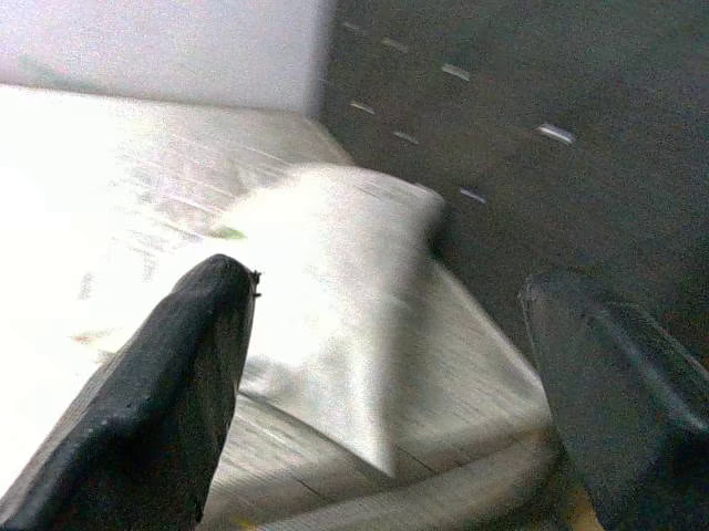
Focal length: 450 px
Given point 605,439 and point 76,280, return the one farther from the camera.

Point 76,280.

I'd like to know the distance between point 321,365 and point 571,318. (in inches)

~17.8 inches.

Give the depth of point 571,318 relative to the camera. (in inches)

~3.3 inches.

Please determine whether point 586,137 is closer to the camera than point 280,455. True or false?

False.

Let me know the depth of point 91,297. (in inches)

~27.2 inches.

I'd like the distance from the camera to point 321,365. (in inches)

~20.4 inches.

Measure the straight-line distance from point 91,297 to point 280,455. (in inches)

~15.4 inches.

